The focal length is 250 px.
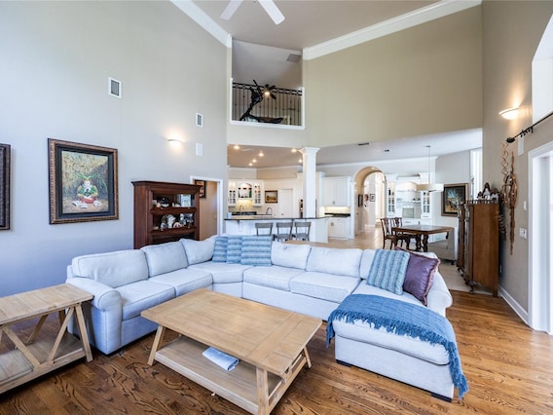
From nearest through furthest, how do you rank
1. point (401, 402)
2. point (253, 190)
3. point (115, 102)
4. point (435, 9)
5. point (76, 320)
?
point (401, 402) < point (76, 320) < point (115, 102) < point (435, 9) < point (253, 190)

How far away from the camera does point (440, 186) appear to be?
6535 mm

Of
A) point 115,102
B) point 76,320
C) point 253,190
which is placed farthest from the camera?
point 253,190

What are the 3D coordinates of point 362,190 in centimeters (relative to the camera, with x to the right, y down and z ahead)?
(399, -79, 1162)

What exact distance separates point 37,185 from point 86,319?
1.88m

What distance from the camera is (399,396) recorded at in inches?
70.4

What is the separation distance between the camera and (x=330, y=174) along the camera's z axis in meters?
9.59

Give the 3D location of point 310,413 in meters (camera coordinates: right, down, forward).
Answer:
(0.22, 1.36, 1.65)

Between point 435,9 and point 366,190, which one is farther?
point 366,190

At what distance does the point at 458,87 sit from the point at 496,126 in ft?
4.42

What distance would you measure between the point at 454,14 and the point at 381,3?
4.71 feet

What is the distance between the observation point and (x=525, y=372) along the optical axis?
81.2 inches

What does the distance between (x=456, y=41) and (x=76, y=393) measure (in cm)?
749

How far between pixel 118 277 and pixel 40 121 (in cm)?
221

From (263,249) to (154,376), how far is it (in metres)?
2.04

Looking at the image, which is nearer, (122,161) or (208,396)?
(208,396)

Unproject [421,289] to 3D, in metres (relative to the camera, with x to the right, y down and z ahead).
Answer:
(1.42, 0.81, 2.47)

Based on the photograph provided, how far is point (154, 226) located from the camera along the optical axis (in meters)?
4.13

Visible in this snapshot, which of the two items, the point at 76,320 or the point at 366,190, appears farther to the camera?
the point at 366,190

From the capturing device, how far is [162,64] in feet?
15.0

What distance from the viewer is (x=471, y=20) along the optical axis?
4.82 metres

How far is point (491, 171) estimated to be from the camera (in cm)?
430

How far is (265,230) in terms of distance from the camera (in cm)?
617
